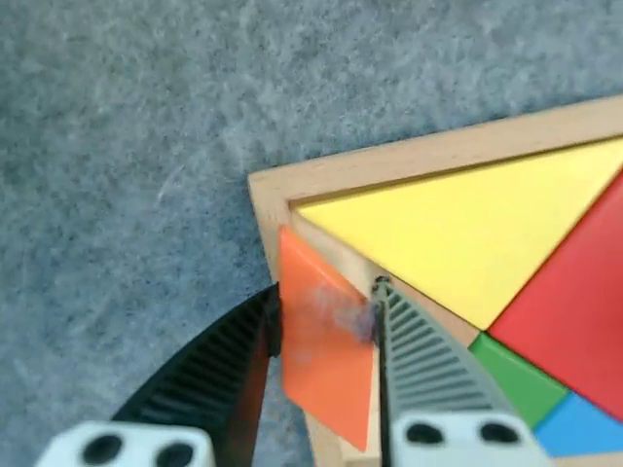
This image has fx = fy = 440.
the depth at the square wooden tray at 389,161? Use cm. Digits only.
12.5

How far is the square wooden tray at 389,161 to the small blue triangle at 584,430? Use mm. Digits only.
109

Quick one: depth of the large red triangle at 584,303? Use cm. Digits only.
13.0

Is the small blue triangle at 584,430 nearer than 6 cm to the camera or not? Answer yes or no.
no

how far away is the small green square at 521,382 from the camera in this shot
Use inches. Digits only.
5.5

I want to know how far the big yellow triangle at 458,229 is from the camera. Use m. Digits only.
0.127

